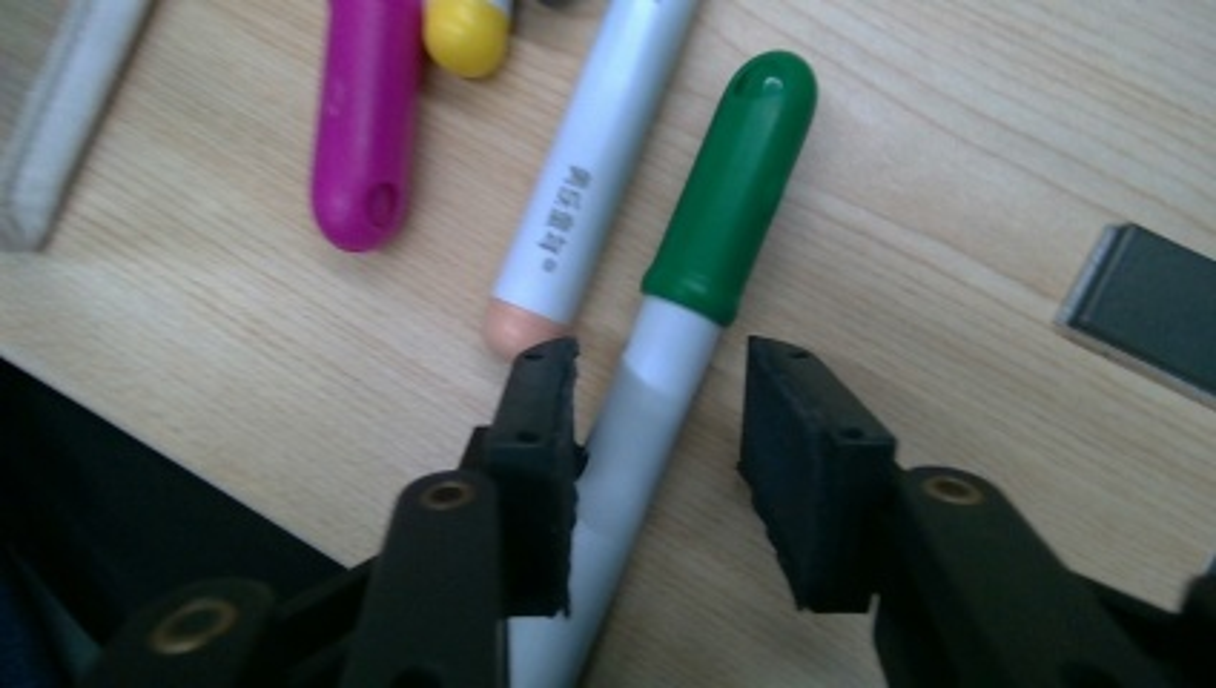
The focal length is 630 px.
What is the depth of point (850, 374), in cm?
11.5
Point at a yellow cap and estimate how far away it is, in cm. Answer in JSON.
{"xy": [474, 55], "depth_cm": 11.1}
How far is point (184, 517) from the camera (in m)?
0.123
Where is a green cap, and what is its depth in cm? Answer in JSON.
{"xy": [698, 273], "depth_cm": 10.6}
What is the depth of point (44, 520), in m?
0.125
